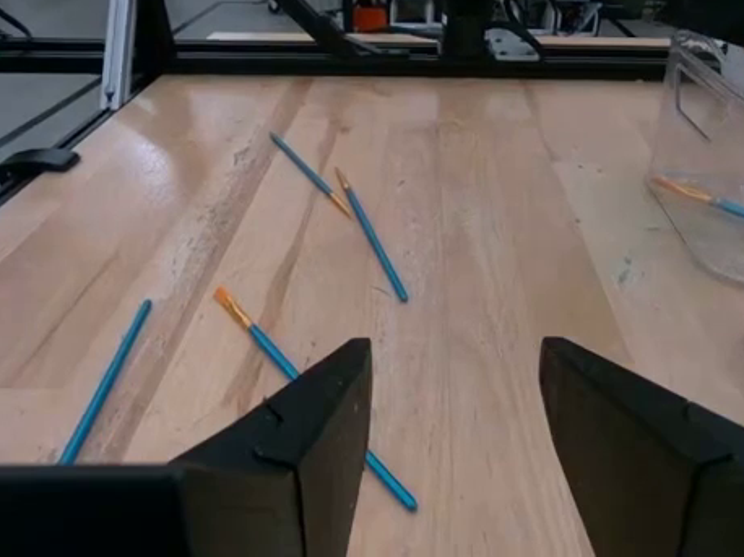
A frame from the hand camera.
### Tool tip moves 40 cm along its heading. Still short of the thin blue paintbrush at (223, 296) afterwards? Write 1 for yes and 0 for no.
0

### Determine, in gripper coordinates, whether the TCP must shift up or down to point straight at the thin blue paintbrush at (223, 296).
down

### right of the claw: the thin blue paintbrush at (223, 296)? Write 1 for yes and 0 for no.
0

